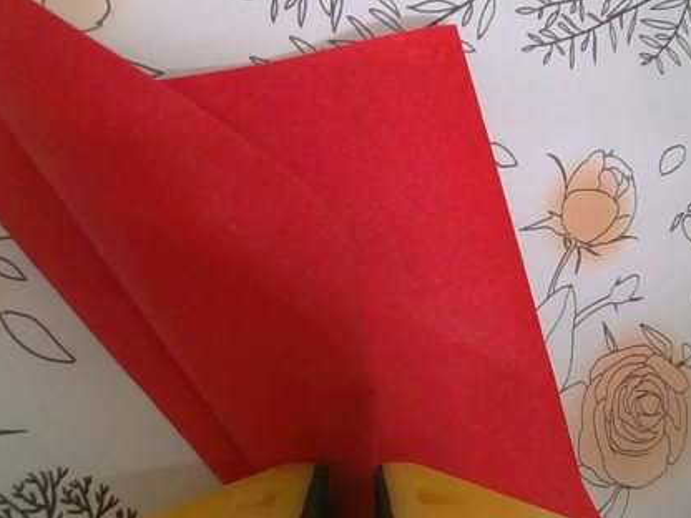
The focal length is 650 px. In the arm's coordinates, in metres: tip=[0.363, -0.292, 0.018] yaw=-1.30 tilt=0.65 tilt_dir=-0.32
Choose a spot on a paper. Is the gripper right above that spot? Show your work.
Paper: pixel (296, 236)
Where the gripper would land: (347, 490)
Offset right in the picture ≈ -0.010 m
Offset up in the picture ≈ 0.036 m
Picture right, in the arm's axes = (cos(yaw), sin(yaw)) = (cos(-1.30), sin(-1.30)) = (0.267, -0.964)
Picture up, in the arm's axes = (-sin(yaw), cos(yaw)) = (0.964, 0.267)
Move = offset right * picture right + offset up * picture up = -0.010 * (0.267, -0.964) + 0.036 * (0.964, 0.267) = (0.032, 0.019) m
New position = tip + move = (0.363, -0.292) + (0.032, 0.019) = (0.395, -0.273) m
Distance to move = sqrt(0.032^2 + 0.019^2) = 0.037 m
Lined up (within 0.02 m)? 0.037 >= 0.02, so no
